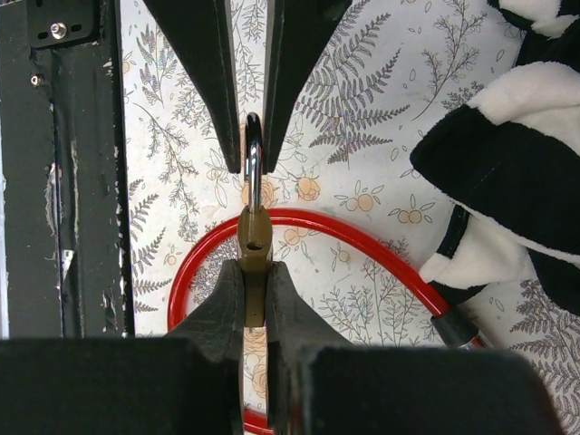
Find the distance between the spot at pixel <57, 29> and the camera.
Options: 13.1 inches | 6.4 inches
13.1 inches
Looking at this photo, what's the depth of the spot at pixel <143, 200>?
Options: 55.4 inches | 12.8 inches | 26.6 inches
12.8 inches
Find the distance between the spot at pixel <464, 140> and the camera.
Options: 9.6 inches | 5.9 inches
9.6 inches
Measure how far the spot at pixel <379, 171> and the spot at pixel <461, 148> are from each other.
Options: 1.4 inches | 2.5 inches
2.5 inches
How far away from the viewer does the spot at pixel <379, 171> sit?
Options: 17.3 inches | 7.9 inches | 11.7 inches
11.7 inches
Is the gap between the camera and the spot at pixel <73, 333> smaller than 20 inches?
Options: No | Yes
Yes
